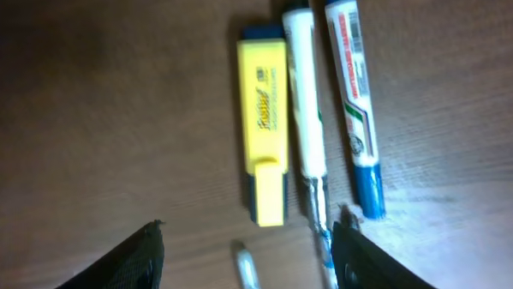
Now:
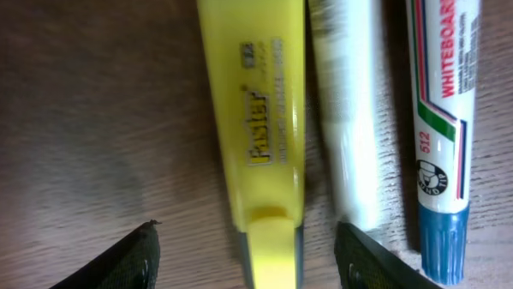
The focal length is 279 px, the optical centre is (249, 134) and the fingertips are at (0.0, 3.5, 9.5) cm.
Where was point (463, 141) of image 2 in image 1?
[367, 122]
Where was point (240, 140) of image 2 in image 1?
[253, 116]
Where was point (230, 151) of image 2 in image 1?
[248, 123]
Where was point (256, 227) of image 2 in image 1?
[260, 168]
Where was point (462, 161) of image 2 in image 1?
[369, 134]
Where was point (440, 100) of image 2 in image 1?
[353, 101]
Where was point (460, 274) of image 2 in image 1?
[382, 211]
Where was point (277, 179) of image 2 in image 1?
[271, 140]
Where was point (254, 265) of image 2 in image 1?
[258, 194]
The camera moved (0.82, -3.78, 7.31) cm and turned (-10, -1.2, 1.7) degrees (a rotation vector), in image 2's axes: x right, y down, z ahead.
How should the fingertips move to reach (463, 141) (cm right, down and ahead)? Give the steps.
Match in image 1: (367, 122)
Lens distortion: small
Without the rotation = (367, 122) rotated by (10, 1.2, -1.7) degrees = (376, 68)
Parallax in x = 376 − 463 = -87 px
Pixels from centre = 376 − 249 = 127 px
Depth = (focal length × move right − pixels from centre × move ahead) ÷ parallax = (279 × 0.82 − 127 × 7.31) ÷ (-87) = (228.78 − 928.37) ÷ (-87) = -699.59 ÷ (-87) = 8.0 cm
Right of the camera = (x − centre x) × depth ÷ focal length = (463 − 249) × 8.0 ÷ 279 = 6.1 cm
Down from the camera = (y − centre y) × depth ÷ focal length = (141 − 134) × 8.0 ÷ 279 = 0.2 cm
Offset = (right, down, depth) − fingertips = (6.1, 0.2, 8.0) − (0.0, 3.5, 9.5) = (6.1, -3.3, -1.5) cm
Between the fingers? no
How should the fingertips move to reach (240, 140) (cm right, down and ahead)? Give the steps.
Match in image 1: (253, 116)
Lens distortion: small
Without the rotation = (253, 116) rotated by (10, 1.2, -1.7) degrees = (258, 66)
Parallax in y = 66 − 140 = -74 px
Pixels from centre = 66 − 134 = -68 px
Depth = (focal length × move down − pixels from centre × move ahead) ÷ parallax = (279 × (-3.78) − (-68) × 7.31) ÷ (-74) = (-1054.62 − (-497.08)) ÷ (-74) = -557.54 ÷ (-74) = 7.5 cm
Right of the camera = (x − centre x) × depth ÷ focal length = (240 − 249) × 7.5 ÷ 279 = -0.2 cm
Down from the camera = (y − centre y) × depth ÷ focal length = (140 − 134) × 7.5 ÷ 279 = 0.2 cm
Offset = (right, down, depth) − fingertips = (-0.2, 0.2, 7.5) − (0.0, 3.5, 9.5) = (-0.2, -3.3, -2.0) cm
Between the fingers? no
